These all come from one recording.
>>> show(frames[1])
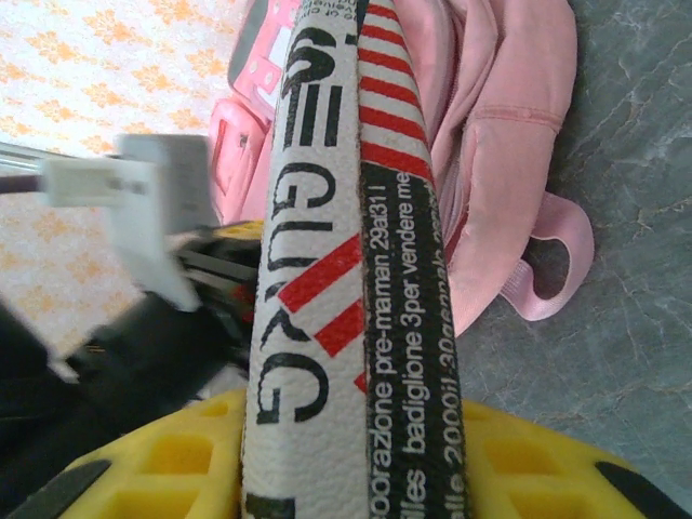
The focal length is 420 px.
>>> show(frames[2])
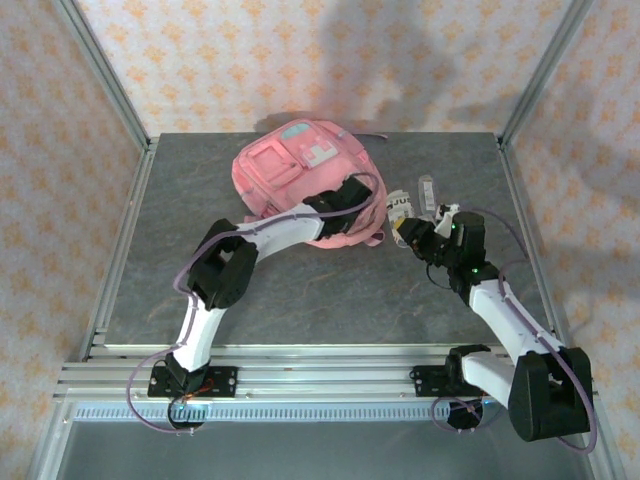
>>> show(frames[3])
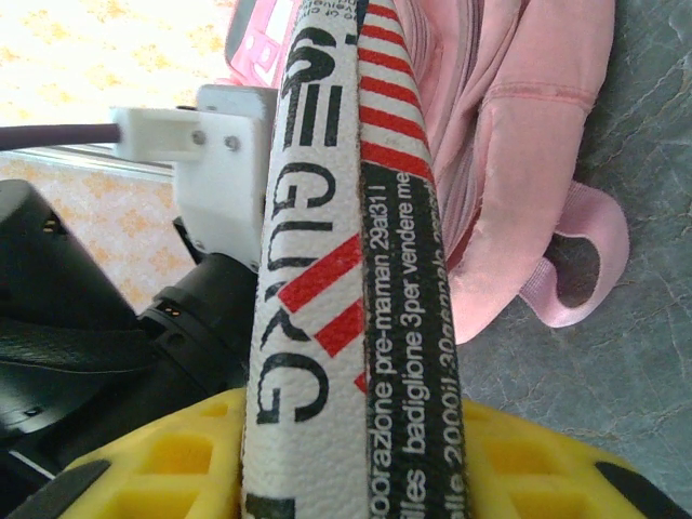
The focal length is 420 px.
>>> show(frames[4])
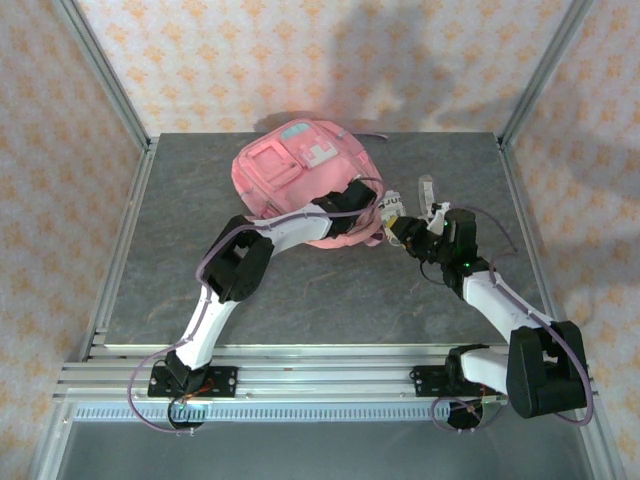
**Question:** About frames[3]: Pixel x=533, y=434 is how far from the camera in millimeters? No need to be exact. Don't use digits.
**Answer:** Seventy-two millimetres

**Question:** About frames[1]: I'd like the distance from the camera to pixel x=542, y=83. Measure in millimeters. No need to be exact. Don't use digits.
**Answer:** Two hundred three millimetres

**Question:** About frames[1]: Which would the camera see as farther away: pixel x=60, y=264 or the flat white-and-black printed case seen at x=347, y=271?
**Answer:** Pixel x=60, y=264

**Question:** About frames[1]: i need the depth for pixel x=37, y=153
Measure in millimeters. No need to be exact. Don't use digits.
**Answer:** Seven hundred sixty-nine millimetres

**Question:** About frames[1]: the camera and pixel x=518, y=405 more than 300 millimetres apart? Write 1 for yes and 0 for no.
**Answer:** 0

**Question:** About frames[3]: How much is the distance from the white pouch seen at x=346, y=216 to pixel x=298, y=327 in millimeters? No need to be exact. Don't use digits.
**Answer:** Twenty millimetres

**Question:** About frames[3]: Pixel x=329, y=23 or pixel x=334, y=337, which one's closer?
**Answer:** Pixel x=334, y=337

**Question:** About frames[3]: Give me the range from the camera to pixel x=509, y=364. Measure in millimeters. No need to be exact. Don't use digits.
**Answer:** Two hundred twenty-four millimetres

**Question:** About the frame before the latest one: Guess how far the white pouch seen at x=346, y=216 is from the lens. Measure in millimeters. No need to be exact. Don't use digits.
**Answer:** Seventy-two millimetres

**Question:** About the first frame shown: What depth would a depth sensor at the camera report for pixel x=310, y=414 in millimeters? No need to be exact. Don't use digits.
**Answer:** Sixty-one millimetres

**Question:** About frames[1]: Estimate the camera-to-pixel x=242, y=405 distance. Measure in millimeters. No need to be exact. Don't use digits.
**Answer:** Eighty-three millimetres

